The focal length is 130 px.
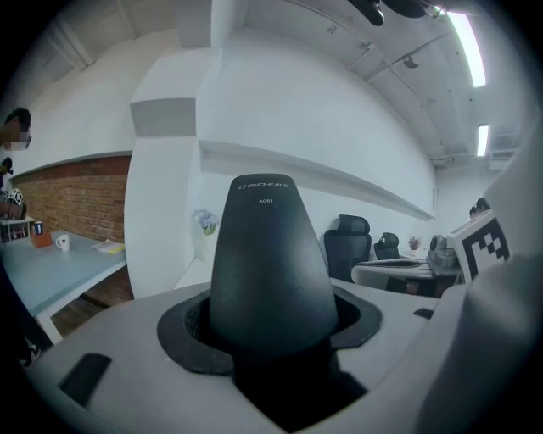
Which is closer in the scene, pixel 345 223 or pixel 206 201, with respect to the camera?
pixel 206 201

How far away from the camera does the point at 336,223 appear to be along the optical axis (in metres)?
1.063

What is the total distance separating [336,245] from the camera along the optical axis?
96.9 cm

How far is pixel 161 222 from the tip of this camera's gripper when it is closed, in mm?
716

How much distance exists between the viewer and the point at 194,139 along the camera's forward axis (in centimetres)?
55.6

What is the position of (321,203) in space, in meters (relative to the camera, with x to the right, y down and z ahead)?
(0.400, -0.109, 1.006)

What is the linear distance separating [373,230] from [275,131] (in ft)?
4.707

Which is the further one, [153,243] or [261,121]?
[261,121]

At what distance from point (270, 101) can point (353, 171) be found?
31.57 inches

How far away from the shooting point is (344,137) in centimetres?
85.5

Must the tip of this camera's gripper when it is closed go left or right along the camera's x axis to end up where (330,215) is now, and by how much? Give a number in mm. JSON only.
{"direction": "right", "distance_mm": 491}

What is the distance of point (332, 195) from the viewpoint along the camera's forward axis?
3.394 ft

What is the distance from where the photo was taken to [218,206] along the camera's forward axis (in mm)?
788

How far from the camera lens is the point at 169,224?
1.802 ft

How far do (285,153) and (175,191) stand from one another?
64.7cm

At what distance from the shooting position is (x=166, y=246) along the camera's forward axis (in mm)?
548

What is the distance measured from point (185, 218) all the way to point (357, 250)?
1.284 metres

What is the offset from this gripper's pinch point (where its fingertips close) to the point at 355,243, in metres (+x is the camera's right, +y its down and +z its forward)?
(0.711, 0.186, 0.877)

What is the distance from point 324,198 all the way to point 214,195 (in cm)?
84.1

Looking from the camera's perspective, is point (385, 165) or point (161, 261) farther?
point (385, 165)

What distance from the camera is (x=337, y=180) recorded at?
40.94 inches

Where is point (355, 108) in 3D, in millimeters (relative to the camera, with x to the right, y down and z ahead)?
(809, -1052, 897)

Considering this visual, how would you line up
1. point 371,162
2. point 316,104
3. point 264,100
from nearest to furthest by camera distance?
point 264,100, point 316,104, point 371,162

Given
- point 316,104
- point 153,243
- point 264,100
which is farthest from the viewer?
point 316,104

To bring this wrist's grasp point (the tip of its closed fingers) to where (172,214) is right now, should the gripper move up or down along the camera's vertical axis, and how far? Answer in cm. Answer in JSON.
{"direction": "up", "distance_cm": 6.0}

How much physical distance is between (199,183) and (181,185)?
0.177 metres

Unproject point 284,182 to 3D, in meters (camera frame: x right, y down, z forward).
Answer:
(0.010, -0.028, 0.103)
